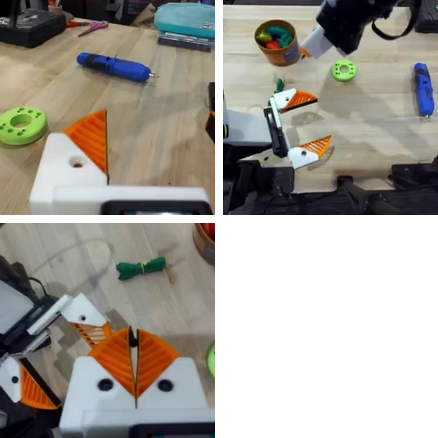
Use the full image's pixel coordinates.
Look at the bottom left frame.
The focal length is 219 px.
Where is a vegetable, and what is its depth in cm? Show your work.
Pixel: (140, 266)
Edges: (118, 272), (165, 265)
Size in the image = √((165 − 118)² + (272 − 265)²) = 48 px
Physical size ≈ 9.5 cm
Distance from the camera = focal length × physical size / size in the image = 219 × 9.5 / 48 = 43.3 cm
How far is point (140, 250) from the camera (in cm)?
46.3
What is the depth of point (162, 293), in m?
0.454
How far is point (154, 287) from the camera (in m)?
0.457
